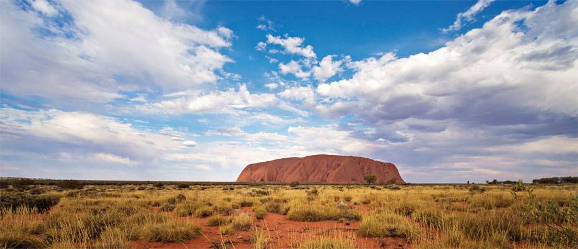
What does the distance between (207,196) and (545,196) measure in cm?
1957

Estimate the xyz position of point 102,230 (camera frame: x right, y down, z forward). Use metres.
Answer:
(-4.63, 2.64, 6.43)

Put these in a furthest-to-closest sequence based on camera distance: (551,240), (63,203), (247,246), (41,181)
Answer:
(41,181), (63,203), (247,246), (551,240)

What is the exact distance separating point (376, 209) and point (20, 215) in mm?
12303

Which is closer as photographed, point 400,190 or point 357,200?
point 357,200

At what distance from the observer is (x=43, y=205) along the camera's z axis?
11453mm

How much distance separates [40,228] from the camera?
7156mm

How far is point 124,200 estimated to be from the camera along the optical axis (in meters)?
13.5

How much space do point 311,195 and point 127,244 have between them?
1377 cm

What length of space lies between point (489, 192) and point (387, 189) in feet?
37.6

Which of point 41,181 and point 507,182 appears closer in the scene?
point 41,181

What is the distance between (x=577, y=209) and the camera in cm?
349

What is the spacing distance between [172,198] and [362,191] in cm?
1613

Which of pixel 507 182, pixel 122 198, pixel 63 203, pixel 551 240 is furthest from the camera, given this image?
pixel 507 182

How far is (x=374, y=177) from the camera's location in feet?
240

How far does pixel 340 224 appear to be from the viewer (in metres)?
8.34

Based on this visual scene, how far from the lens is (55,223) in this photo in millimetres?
7320

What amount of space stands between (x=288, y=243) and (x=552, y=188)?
3505 cm

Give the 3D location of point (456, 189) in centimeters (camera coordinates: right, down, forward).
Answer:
(1726, 669, 2664)

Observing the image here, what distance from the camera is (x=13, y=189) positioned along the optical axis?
2366 cm

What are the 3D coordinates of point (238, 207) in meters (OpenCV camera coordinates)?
(-2.50, 4.14, 12.91)

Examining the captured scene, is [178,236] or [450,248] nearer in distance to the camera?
[450,248]

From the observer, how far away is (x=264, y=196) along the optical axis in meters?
17.8
